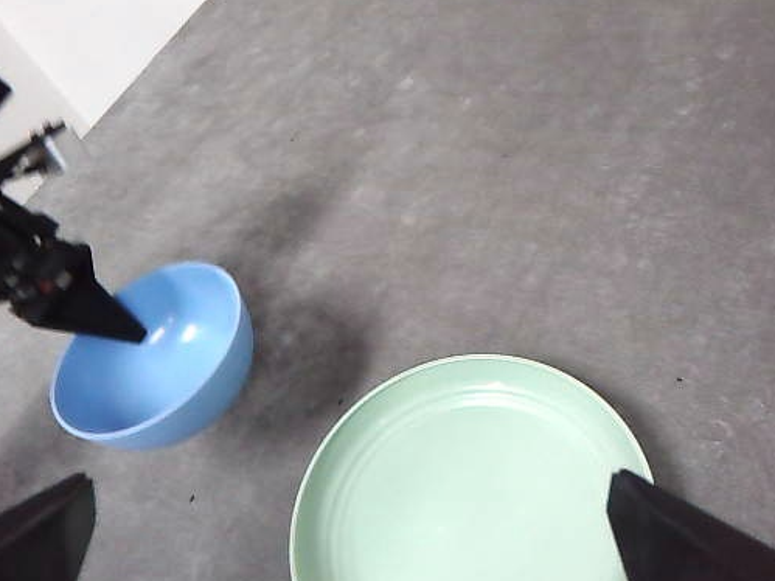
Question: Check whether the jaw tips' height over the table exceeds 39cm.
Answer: no

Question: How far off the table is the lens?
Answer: 37.2cm

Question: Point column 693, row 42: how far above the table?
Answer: 0.0cm

